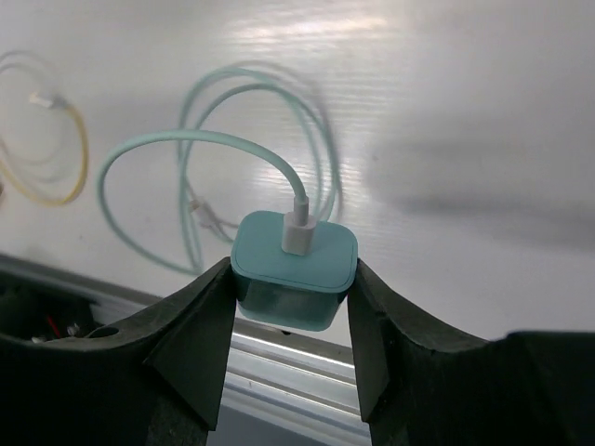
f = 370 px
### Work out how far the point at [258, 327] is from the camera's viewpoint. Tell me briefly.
Roughly 0.294 meters from the viewpoint.

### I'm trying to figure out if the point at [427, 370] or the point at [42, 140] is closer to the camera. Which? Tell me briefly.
The point at [427, 370], it seems.

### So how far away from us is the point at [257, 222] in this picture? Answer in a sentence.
Its depth is about 0.130 meters.

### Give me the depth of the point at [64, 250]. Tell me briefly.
Estimated at 0.378 meters.

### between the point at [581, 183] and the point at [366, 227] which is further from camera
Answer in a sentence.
The point at [366, 227] is the farther one.

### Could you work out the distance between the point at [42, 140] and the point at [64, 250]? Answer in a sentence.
I get 0.115 meters.

